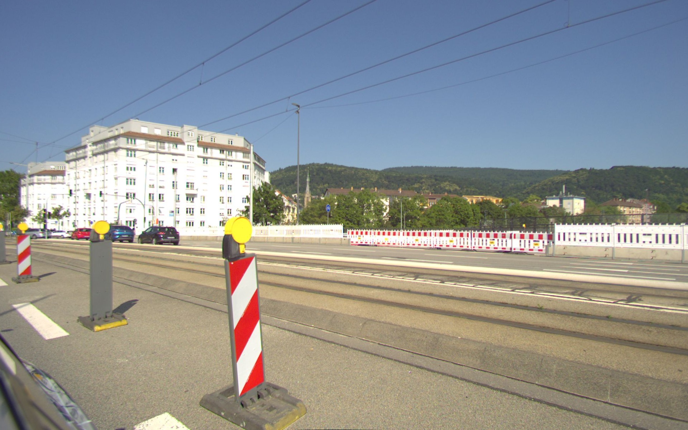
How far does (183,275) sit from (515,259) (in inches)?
498

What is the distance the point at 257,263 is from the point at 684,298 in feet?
32.4

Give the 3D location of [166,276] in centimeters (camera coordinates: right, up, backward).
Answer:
(-413, -146, -856)

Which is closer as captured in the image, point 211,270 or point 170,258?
point 211,270

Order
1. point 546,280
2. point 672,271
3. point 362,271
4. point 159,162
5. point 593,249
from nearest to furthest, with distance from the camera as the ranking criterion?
point 546,280, point 362,271, point 672,271, point 593,249, point 159,162

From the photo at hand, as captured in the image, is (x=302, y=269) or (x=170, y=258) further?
(x=170, y=258)

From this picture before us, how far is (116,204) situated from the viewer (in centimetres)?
7334

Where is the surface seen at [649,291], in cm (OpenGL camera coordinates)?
(553, -135, -636)

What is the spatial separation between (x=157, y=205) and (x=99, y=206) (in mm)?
12946

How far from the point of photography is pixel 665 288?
259 inches

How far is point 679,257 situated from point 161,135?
283 ft

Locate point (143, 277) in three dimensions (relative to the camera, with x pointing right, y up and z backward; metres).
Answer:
(-4.72, -1.50, -8.66)

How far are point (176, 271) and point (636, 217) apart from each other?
24566 mm

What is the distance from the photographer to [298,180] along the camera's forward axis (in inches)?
1303

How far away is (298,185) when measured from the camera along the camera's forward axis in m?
33.1

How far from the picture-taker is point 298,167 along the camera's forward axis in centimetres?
3309

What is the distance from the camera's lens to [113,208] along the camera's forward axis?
242 ft

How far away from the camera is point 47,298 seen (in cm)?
703

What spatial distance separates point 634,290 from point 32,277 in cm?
1364

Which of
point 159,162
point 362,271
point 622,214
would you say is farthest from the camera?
point 159,162

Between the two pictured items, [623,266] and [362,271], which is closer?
[362,271]

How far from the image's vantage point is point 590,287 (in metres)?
6.76

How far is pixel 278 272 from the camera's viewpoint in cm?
919
